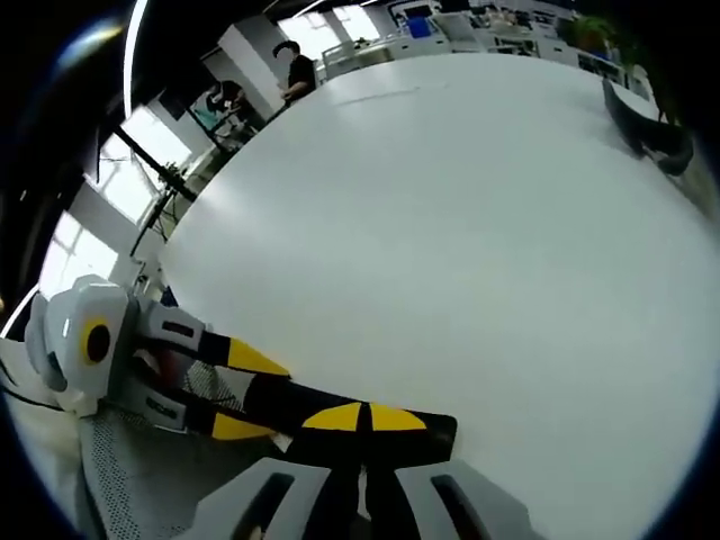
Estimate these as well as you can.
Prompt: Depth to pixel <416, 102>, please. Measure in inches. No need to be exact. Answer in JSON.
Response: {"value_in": 12}

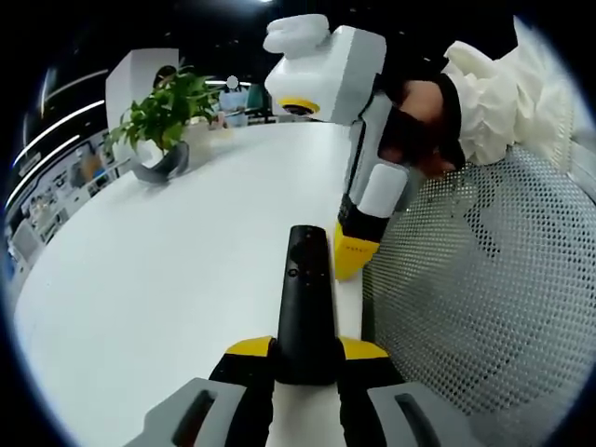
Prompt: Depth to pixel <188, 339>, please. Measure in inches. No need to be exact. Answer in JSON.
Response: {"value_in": 5}

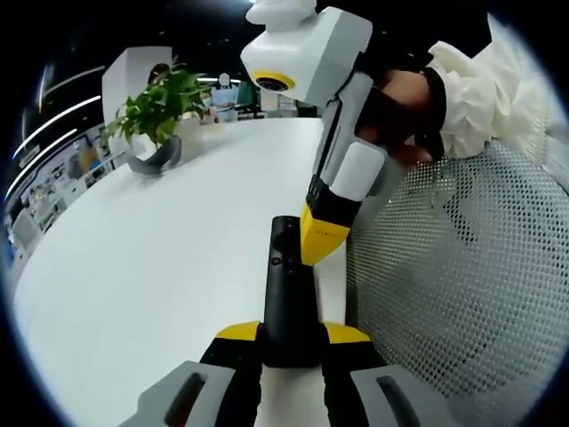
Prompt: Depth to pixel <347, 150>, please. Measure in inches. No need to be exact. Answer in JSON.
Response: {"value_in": 3}

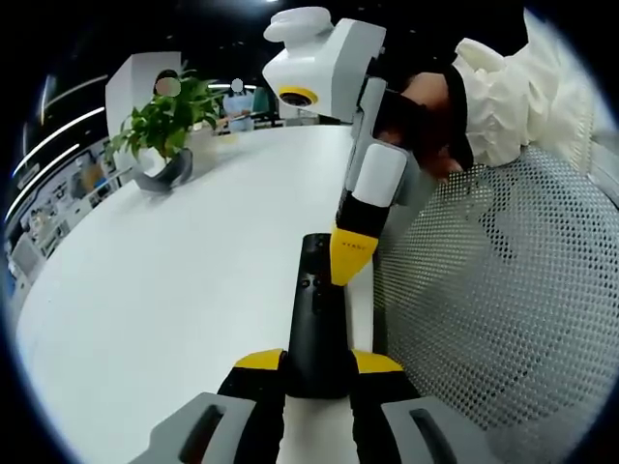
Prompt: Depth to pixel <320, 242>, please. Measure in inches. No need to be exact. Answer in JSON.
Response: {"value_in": 7}

